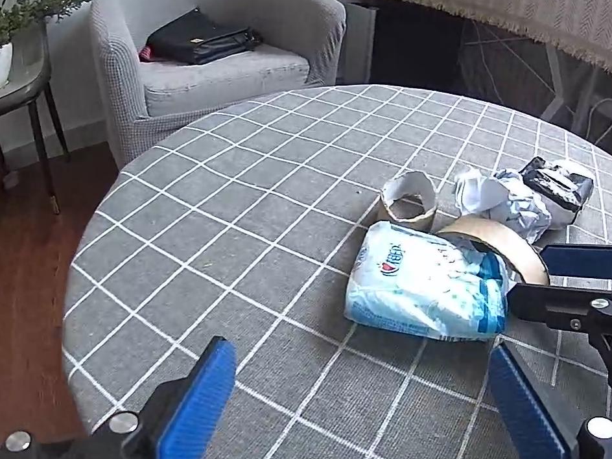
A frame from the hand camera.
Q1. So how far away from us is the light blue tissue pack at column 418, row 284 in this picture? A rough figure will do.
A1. 17cm

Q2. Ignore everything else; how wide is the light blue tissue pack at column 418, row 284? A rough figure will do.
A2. 7cm

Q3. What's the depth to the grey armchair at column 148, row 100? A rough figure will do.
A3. 85cm

